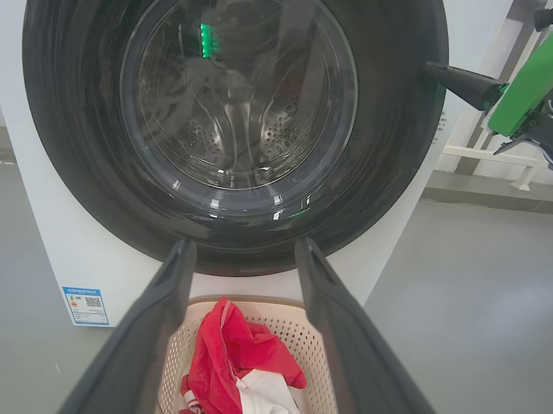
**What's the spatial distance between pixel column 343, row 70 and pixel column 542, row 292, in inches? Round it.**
Taking depth into account, pixel column 343, row 70 and pixel column 542, row 292 are 49 in apart.

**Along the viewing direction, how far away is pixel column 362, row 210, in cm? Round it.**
In camera coordinates, pixel column 362, row 210 has a depth of 44 cm.

